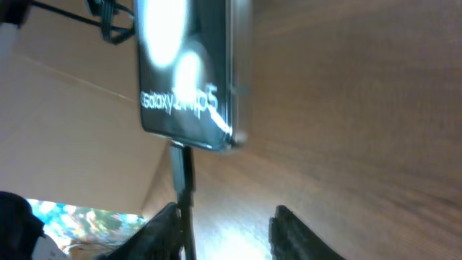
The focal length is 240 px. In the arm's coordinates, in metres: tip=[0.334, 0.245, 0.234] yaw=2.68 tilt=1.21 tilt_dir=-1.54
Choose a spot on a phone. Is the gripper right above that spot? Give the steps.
Phone: at (195, 32)
Spot straight below the gripper: (428, 248)
Error right in the image ~ 0.039 m (as if seen from straight overhead; perspective puts the point's pixel left of the landing spot)
Error up in the image ~ 0.038 m
Image right, in the arm's axes = (cos(yaw), sin(yaw)) = (cos(2.68), sin(2.68)) = (-0.895, 0.445)
Image up, in the arm's axes = (-sin(yaw), cos(yaw)) = (-0.445, -0.895)
Move = error right * image right + error up * image up = 0.039 * (-0.895, 0.445) + 0.038 * (-0.445, -0.895) = (-0.052, -0.017) m
New position = tip + move = (0.334, 0.245) + (-0.052, -0.017) = (0.282, 0.228) m
Distance to move = sqrt((-0.052)**2 + (-0.017)**2) = 0.055 m
Lined up (within 0.02 m)? 0.055 >= 0.02, so no
